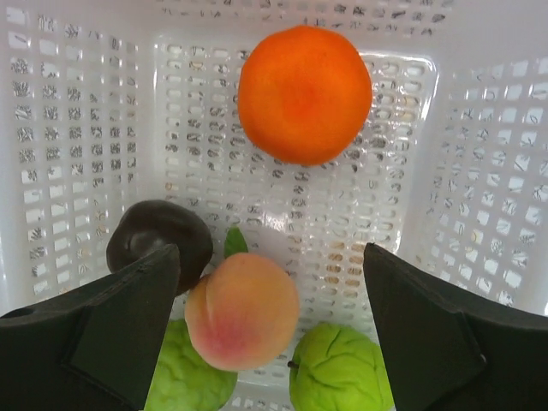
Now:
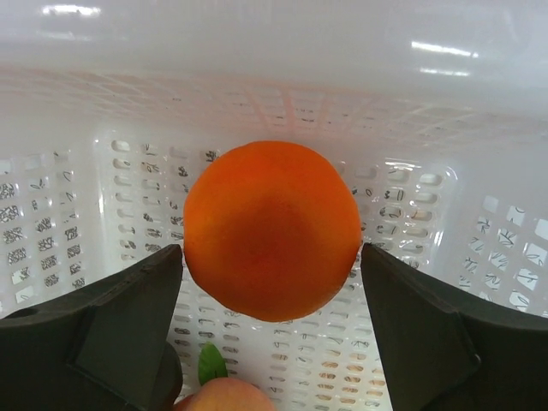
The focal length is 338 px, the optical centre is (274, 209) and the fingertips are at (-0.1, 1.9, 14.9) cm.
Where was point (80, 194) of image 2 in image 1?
[140, 86]
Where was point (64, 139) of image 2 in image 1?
[136, 35]
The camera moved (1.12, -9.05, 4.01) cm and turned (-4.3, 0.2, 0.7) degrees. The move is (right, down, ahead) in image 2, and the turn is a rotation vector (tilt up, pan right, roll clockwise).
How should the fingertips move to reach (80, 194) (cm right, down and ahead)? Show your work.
In image 1: (140, 86)
Lens distortion: small
Without the rotation = (140, 86) rotated by (4.3, -0.2, -0.7) degrees = (133, 58)
Disparity in y = 58 − 194 = -136 px
Pixels from centre = 58 − 209 = -151 px
Depth = (focal length × move down − pixels from centre × move ahead) ÷ disparity = (338 × (-9.05) − (-151) × 4.01) ÷ (-136) = (-3058.9 − (-605.51)) ÷ (-136) = -2453.39 ÷ (-136) = 18.0 cm
Right of the camera ≈ -10.5 cm
Down from the camera ≈ -0.8 cm
Offset = (right, down, depth) − fingertips = (-10.5, -0.8, 18.0) − (-0.1, 1.9, 14.9) = (-10.4, -2.7, 3.1) cm
If I closed now, would that point be between the fingertips? no
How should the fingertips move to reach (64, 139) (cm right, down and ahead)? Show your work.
In image 1: (136, 35)
Lens distortion: small
Without the rotation = (136, 35) rotated by (4.3, -0.2, -0.7) degrees = (126, 3)
Disparity in y = 3 − 139 = -136 px
Pixels from centre = 3 − 209 = -206 px
Depth = (focal length × move down − pixels from centre × move ahead) ÷ disparity = (338 × (-9.05) − (-206) × 4.01) ÷ (-136) = (-3058.9 − (-826.06)) ÷ (-136) = -2232.84 ÷ (-136) = 16.4 cm
Right of the camera = (x − centre x) × depth ÷ focal length = (64 − 274) × 16.4 ÷ 338 = -10.2 cm
Down from the camera = (y − centre y) × depth ÷ focal length = (139 − 209) × 16.4 ÷ 338 = -3.4 cm
Offset = (right, down, depth) − fingertips = (-10.2, -3.4, 16.4) − (-0.1, 1.9, 14.9) = (-10.1, -5.3, 1.5) cm
If I closed now, would that point be between the fingertips? no
